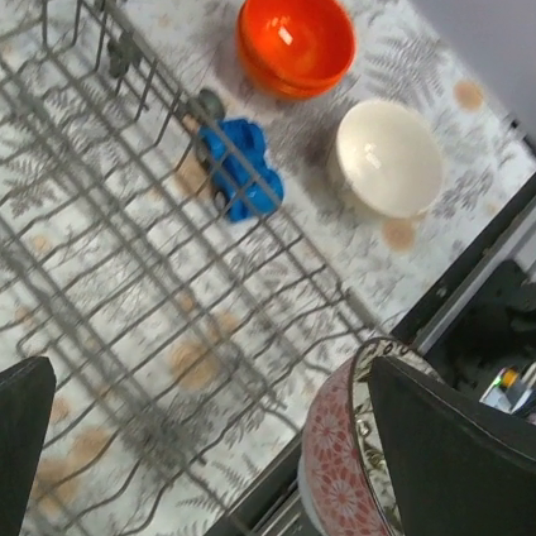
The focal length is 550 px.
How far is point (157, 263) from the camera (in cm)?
47.2
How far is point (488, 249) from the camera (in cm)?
61.2
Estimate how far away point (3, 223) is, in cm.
43.1
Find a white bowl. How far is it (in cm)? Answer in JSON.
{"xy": [386, 161], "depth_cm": 54.2}
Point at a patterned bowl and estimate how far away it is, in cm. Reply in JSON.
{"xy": [344, 477], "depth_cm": 20.2}
